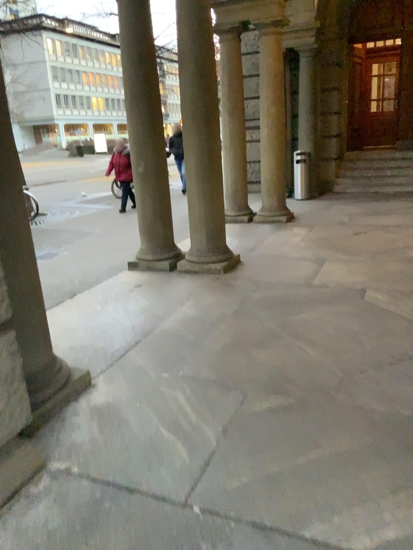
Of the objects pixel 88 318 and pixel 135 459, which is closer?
pixel 135 459

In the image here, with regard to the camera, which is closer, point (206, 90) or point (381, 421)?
point (381, 421)

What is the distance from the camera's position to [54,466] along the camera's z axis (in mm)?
2168

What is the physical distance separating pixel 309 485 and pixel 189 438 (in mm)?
634

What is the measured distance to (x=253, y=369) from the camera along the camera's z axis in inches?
115

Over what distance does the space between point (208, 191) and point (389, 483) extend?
11.6 ft

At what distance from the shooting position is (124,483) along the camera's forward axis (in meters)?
2.03

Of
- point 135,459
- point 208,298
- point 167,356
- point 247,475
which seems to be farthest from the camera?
point 208,298

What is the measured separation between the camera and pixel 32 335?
102 inches

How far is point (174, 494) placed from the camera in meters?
1.95

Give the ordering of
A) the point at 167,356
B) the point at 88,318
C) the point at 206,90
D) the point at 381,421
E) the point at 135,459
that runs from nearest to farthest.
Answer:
1. the point at 135,459
2. the point at 381,421
3. the point at 167,356
4. the point at 88,318
5. the point at 206,90

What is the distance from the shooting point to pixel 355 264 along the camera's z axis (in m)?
4.89

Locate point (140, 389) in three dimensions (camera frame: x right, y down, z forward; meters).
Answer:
(-0.40, 0.73, 2.79)

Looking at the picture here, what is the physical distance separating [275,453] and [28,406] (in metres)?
1.22

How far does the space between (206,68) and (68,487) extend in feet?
13.2

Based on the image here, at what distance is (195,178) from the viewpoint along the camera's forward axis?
4922 mm

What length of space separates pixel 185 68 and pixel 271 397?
11.6ft

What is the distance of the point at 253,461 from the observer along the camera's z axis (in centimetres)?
210

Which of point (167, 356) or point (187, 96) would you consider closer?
point (167, 356)

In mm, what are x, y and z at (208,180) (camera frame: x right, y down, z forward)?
(33, -945, 4871)

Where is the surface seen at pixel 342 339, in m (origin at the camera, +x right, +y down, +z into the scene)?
(0.97, 0.50, 3.25)

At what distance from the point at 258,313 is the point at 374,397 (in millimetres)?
1444

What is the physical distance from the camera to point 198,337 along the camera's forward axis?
3.48 metres
